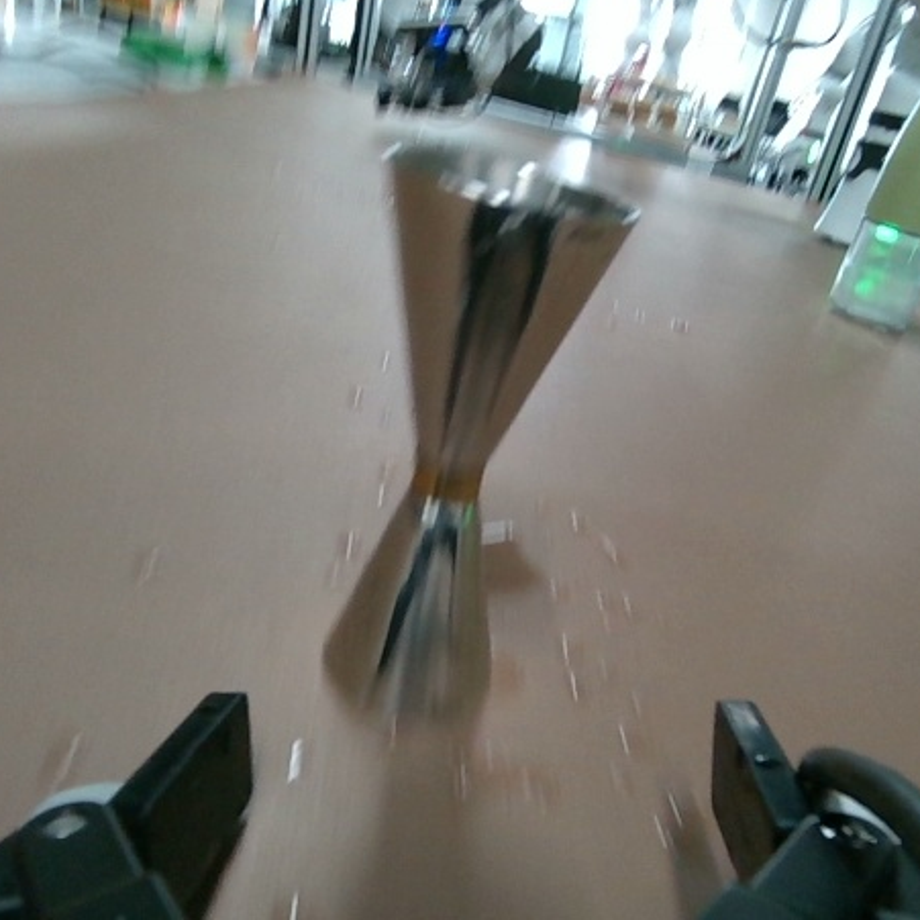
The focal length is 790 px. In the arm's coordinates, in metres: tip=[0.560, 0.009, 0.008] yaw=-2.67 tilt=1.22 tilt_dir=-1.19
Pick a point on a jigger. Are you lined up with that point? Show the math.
Jigger: pixel (468, 411)
Where the gripper would land if it went straight down: (471, 780)
Offset right in the picture: about -0.016 m
Offset up in the picture: about 0.023 m
Picture right, in the arm's axes = (cos(yaw), sin(yaw)) = (cos(-2.67), sin(-2.67)) = (-0.891, -0.454)
Picture up, in the arm's axes = (-sin(yaw), cos(yaw)) = (0.454, -0.891)
Move = offset right * picture right + offset up * picture up = -0.016 * (-0.891, -0.454) + 0.023 * (0.454, -0.891) = (0.025, -0.013) m
New position = tip + move = (0.560, 0.009) + (0.025, -0.013) = (0.585, -0.004) m
Length of the move = sqrt(0.025^2 + (-0.013)^2) = 0.028 m
Lined up (within 0.02 m)? 0.028 >= 0.02, so no
